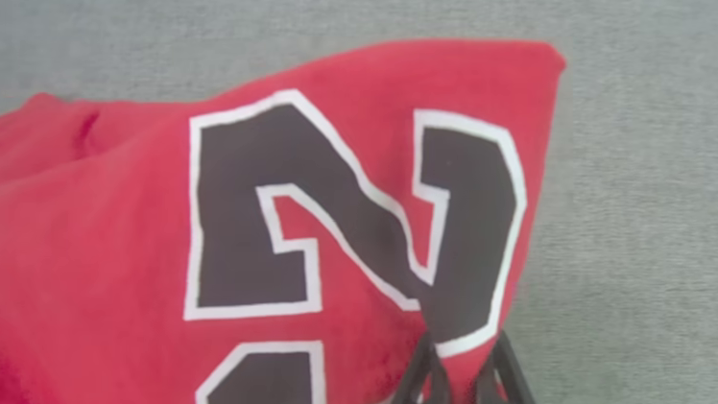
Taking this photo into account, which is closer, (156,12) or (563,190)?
(563,190)

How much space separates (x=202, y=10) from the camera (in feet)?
0.861

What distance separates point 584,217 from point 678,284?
54 millimetres

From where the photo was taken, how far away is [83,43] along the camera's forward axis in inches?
10.16

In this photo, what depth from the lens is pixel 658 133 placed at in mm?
223

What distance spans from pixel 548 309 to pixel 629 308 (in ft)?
0.125

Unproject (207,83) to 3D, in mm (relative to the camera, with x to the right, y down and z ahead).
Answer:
(-68, -54, 243)

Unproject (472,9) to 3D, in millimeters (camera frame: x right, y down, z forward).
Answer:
(61, -102, 256)

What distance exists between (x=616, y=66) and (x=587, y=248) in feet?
0.349

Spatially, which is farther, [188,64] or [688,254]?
[188,64]

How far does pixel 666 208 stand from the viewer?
0.683 ft

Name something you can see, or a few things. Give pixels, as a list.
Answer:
- shirt (76, 316)

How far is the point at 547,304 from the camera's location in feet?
0.635

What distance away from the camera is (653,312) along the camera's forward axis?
0.189 m

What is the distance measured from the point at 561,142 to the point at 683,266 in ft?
0.274

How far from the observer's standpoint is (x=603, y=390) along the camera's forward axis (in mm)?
178

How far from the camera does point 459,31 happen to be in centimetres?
25.1

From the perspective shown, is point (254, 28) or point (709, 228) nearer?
point (709, 228)
